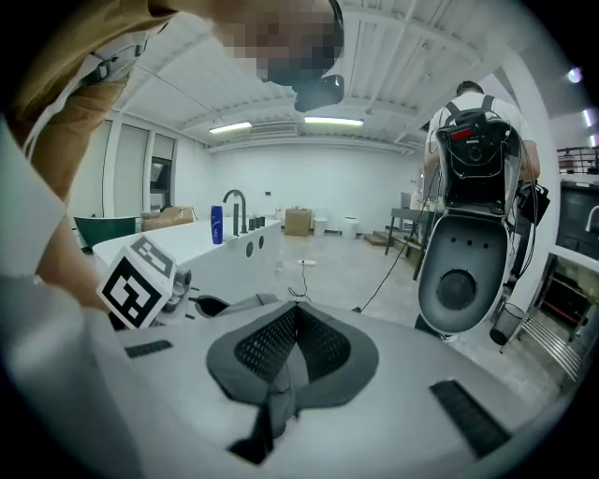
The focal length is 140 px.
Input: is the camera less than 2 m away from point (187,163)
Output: no
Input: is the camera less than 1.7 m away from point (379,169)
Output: no
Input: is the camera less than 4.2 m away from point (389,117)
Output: yes
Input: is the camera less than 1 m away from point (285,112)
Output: no
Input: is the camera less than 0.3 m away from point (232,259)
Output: no
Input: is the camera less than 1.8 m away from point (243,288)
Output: yes
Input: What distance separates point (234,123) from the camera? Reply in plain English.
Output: It's 2.89 m away.
